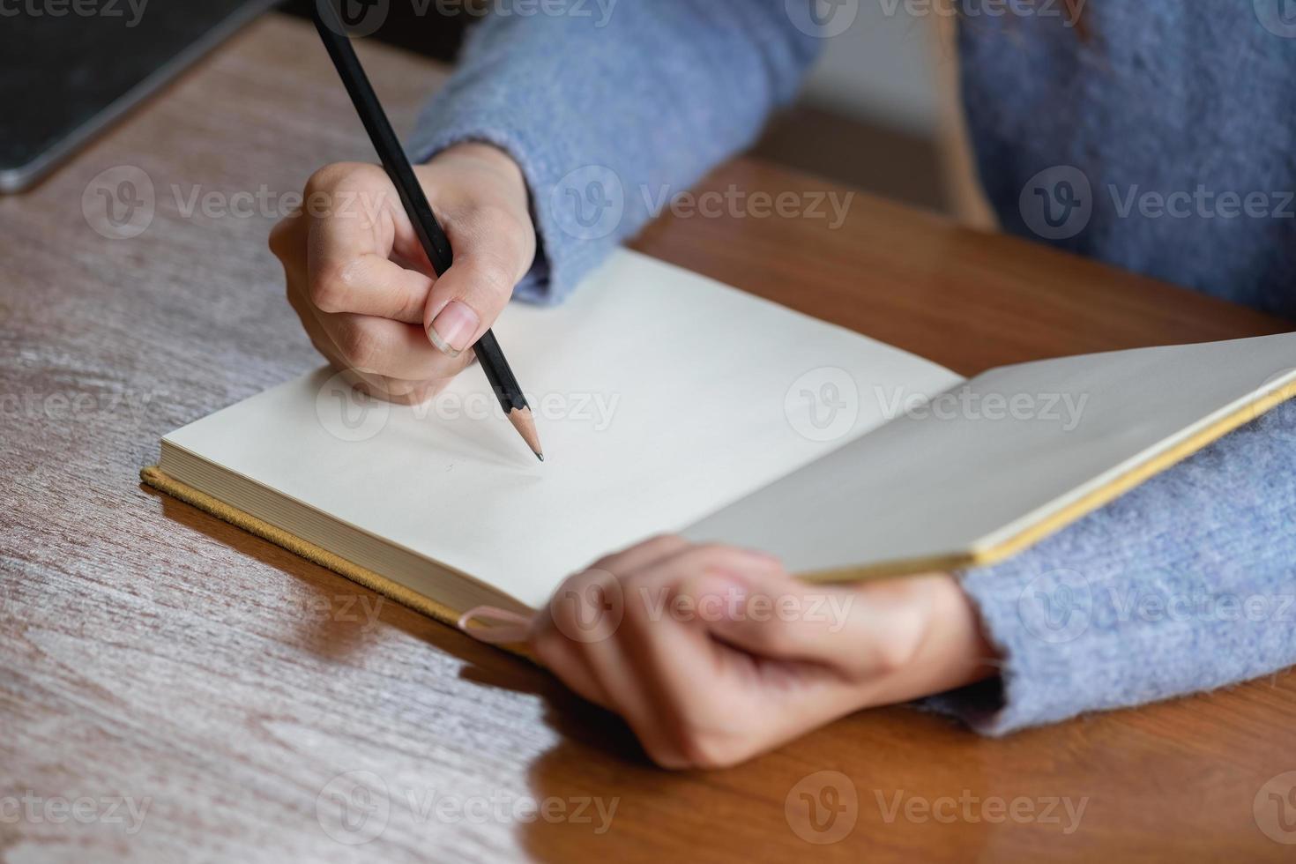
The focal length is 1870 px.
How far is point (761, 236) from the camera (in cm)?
68.5
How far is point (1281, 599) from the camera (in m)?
0.491
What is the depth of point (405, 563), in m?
0.483
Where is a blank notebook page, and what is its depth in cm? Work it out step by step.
Position in the image: (606, 427)
Endpoints: (165, 439), (956, 375)
Size in pixels = sqrt((956 - 165)**2 + (439 - 375)**2) = 794 px
Actual size ~ 22.5 cm
Depth = focal length * actual size / size in pixels = 1870 * 22.5 / 794 = 53.0 cm
